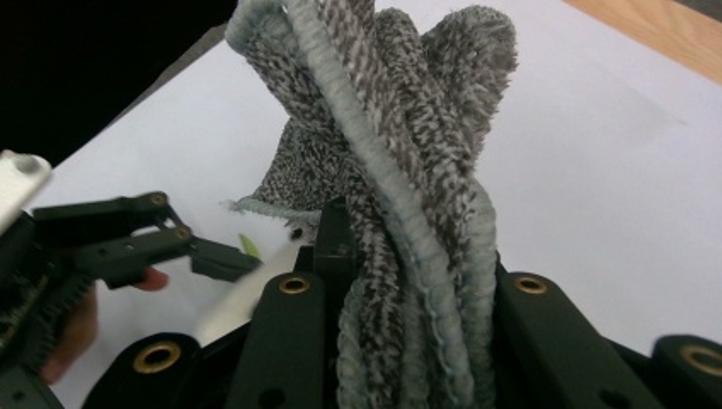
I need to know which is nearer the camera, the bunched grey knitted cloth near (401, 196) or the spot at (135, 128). The bunched grey knitted cloth near (401, 196).
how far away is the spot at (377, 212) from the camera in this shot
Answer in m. 0.087m.
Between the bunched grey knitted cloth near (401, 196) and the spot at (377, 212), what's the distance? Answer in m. 0.011m.
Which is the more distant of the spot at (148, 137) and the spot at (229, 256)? The spot at (148, 137).
